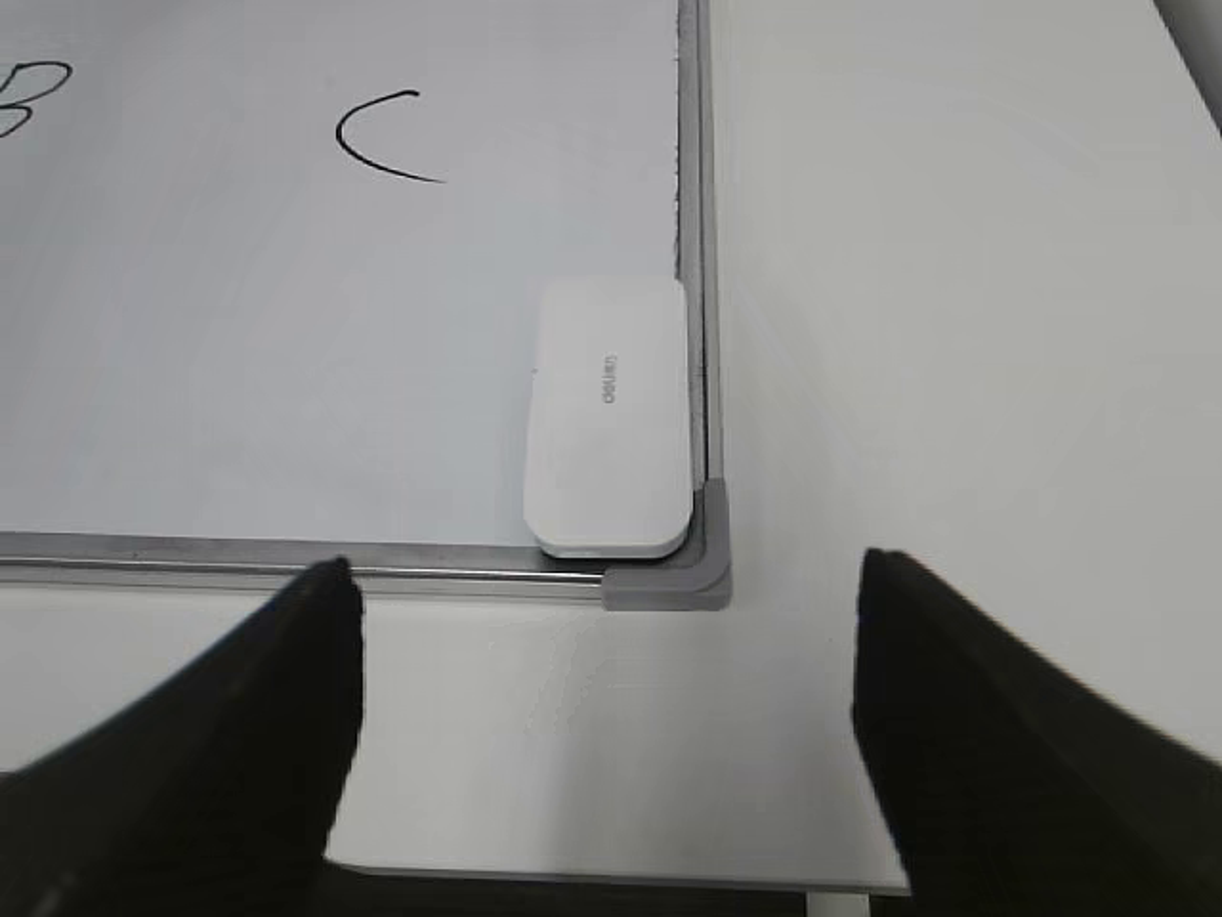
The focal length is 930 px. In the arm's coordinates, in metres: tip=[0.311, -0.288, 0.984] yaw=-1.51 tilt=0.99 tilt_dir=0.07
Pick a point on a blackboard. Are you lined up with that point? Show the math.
Blackboard: at (270, 383)
Where the gripper would land if lowered straight down: (609, 857)
Offset right in the image ≈ -0.143 m
Offset up in the image ≈ 0.190 m
Image right, in the arm's axes = (cos(yaw), sin(yaw)) = (cos(-1.51), sin(-1.51)) = (0.061, -0.998)
Image up, in the arm's axes = (-sin(yaw), cos(yaw)) = (0.998, 0.061)
Move = offset right × image right + offset up × image up = -0.143 × (0.061, -0.998) + 0.190 × (0.998, 0.061) = (0.181, 0.154) m
Target = tip + move = (0.311, -0.288) + (0.181, 0.154) = (0.492, -0.134) m
Length of the move = √(0.181² + 0.154²) = 0.238 m
Lined up (within 0.02 m)? 0.238 ≥ 0.02, so no
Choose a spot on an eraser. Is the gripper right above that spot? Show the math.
Eraser: at (608, 419)
Where the gripper would land if lowered straight down: (609, 857)
Offset right in the image ≈ 0.001 m
Offset up in the image ≈ 0.154 m
Image right, in the arm's axes = (cos(yaw), sin(yaw)) = (cos(-1.51), sin(-1.51)) = (0.061, -0.998)
Image up, in the arm's axes = (-sin(yaw), cos(yaw)) = (0.998, 0.061)
Move = offset right × image right + offset up × image up = 0.001 × (0.061, -0.998) + 0.154 × (0.998, 0.061) = (0.154, 0.008) m
Target = tip + move = (0.311, -0.288) + (0.154, 0.008) = (0.465, -0.280) m
Length of the move = √(0.154² + 0.008²) = 0.154 m
Lined up (within 0.02 m)? 0.154 ≥ 0.02, so no
